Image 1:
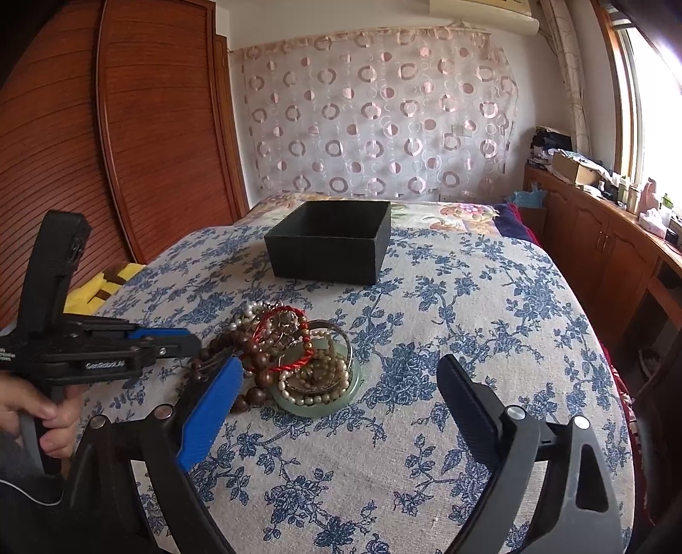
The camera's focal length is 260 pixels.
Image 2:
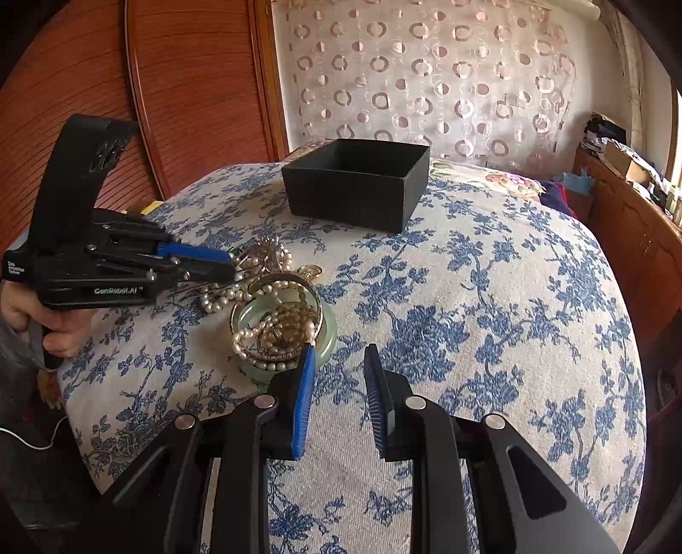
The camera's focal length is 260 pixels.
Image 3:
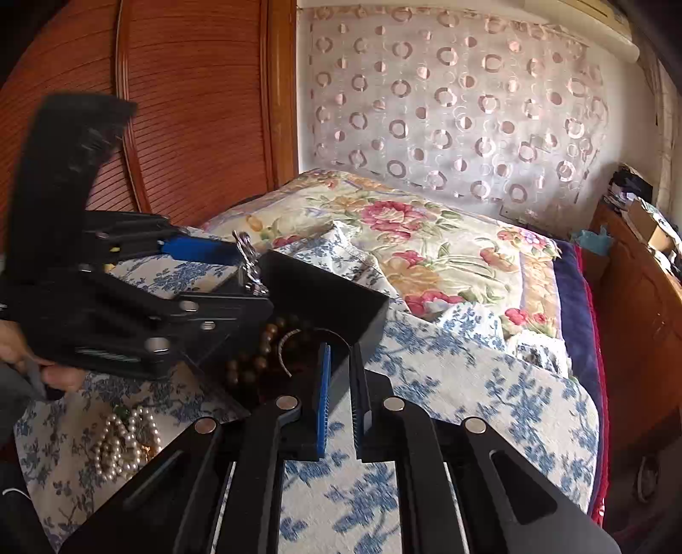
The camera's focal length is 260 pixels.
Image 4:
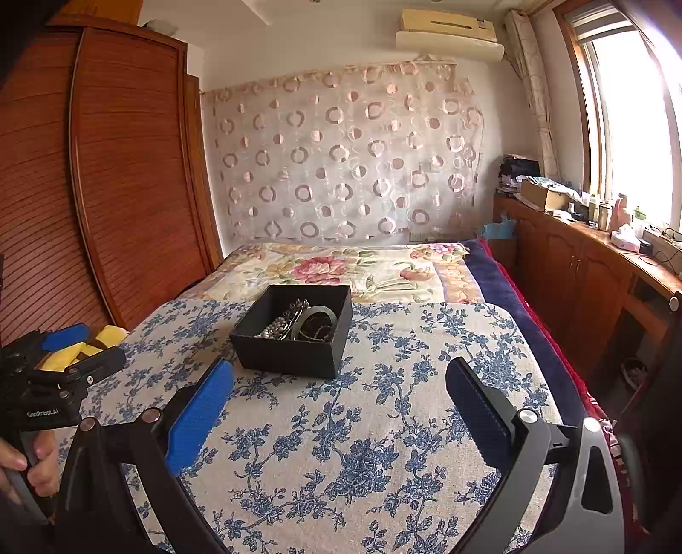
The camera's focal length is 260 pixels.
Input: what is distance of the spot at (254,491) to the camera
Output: 17.1cm
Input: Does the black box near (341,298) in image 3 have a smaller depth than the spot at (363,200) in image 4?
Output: yes
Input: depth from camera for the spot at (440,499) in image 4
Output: 15.1cm
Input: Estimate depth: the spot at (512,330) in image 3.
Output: 56.6cm
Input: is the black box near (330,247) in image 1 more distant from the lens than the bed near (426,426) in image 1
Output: yes
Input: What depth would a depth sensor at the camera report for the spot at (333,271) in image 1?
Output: 28.8cm
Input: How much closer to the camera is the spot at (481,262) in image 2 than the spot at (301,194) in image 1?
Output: 129.5cm
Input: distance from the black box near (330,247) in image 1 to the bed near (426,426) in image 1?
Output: 19.2cm
